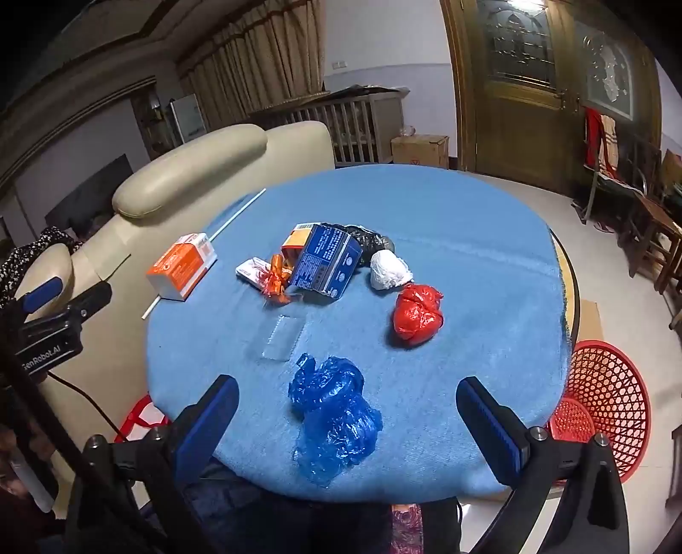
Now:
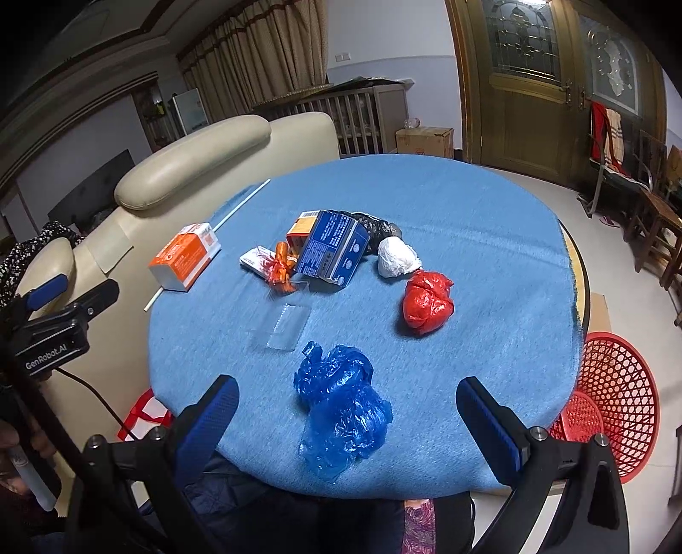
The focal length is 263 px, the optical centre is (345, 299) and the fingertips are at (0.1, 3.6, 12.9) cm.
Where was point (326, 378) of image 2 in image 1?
[319, 388]
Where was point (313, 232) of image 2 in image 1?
[307, 246]
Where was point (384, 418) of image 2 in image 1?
[374, 426]
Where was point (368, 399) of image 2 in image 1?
[359, 408]
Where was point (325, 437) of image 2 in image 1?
[318, 444]
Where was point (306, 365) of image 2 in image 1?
[300, 376]
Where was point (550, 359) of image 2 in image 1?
[537, 368]
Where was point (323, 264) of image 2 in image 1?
[317, 276]
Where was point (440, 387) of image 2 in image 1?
[429, 396]
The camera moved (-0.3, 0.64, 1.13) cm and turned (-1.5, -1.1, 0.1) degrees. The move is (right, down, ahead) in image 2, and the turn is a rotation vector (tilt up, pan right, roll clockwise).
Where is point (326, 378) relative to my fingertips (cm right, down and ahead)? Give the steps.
In image 1: (319, 388)
Lens distortion: small
With the camera's turn undone = (319, 388) rotated by (1.5, 1.1, -0.1) degrees = (324, 380)
Parallax in x = 324 - 326 = -2 px, too small to triangulate
Depth by eye: about 20.5 cm
Right of the camera: about -1.5 cm
Down from the camera: about 6.4 cm
From the fingertips = (right, down, depth) - fingertips = (-1.5, 6.4, 20.5) - (0.1, 3.6, 12.9) = (-1.6, 2.8, 7.6) cm
Between the fingers? no
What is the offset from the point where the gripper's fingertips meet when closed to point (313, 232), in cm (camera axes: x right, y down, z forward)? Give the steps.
In image 1: (307, 246)
Lens distortion: small
With the camera's turn undone = (307, 246) rotated by (1.5, 1.1, -0.1) degrees = (312, 239)
Parallax in y = 239 - 232 = 7 px, too small to triangulate
Depth by eye: about 34.3 cm
Right of the camera: about -4.3 cm
Down from the camera: about -8.9 cm
From the fingertips = (right, down, depth) - fingertips = (-4.3, -8.9, 34.3) - (0.1, 3.6, 12.9) = (-4.4, -12.5, 21.4) cm
Between the fingers? no
